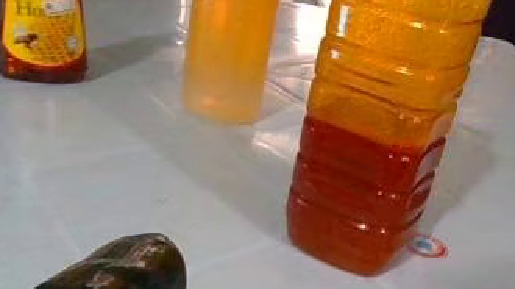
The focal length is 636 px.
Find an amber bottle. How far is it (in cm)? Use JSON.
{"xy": [408, 59], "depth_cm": 23.7}
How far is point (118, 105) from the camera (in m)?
0.406
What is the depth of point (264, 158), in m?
0.377
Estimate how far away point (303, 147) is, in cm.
27.0
